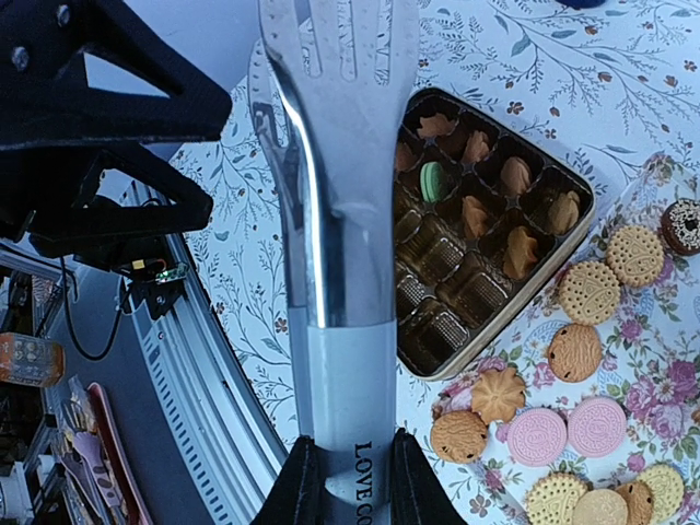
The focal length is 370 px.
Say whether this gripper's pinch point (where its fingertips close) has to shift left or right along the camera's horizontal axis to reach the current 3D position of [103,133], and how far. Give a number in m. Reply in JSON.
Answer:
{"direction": "left", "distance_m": 0.063}

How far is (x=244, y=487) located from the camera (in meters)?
0.32

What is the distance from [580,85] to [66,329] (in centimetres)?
91.0

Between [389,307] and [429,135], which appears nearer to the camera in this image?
[389,307]

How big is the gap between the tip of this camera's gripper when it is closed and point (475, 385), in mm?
193

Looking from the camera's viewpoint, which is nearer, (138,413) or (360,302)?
(360,302)

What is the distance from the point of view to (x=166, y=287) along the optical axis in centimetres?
45.0

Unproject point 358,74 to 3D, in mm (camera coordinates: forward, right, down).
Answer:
(79, 2, -42)

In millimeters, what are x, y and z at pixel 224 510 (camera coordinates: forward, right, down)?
(323, -136, 269)

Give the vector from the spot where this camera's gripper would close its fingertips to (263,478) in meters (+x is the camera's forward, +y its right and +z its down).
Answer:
(0.224, -0.088, 0.162)

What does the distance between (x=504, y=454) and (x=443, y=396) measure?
66mm

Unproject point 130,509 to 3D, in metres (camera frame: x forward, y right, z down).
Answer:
(0.364, -0.297, 0.336)

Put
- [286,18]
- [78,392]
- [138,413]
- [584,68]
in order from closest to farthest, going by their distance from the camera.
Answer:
[286,18] → [584,68] → [138,413] → [78,392]

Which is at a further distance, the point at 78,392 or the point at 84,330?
the point at 84,330

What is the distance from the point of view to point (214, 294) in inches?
16.38

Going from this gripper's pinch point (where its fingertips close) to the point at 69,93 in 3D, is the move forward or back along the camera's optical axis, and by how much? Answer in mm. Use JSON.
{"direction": "back", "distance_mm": 27}

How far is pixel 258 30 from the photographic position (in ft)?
1.80

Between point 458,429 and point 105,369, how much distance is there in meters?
0.53

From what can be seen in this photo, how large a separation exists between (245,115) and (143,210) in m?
0.42

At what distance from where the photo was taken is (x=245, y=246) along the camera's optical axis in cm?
41.5

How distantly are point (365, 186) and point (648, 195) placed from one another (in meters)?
0.29

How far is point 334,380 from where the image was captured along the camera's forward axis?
0.259 feet

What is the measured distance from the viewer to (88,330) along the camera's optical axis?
1.793 ft

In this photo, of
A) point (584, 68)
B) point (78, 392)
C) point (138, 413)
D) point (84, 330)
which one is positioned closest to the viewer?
point (584, 68)

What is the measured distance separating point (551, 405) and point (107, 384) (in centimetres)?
58.7

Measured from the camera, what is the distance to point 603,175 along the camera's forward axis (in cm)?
26.0

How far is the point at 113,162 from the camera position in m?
0.14
